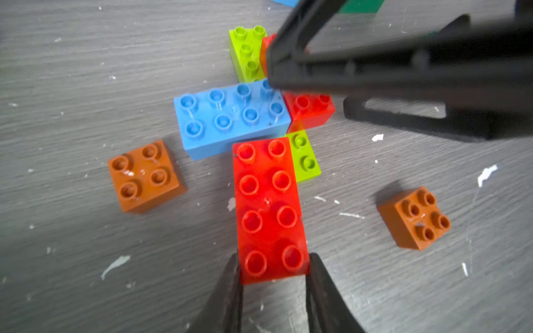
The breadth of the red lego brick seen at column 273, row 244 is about 3 centimetres.
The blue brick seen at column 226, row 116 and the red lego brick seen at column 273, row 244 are 7 centimetres apart.
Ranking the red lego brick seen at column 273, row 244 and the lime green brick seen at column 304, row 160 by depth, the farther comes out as the lime green brick.
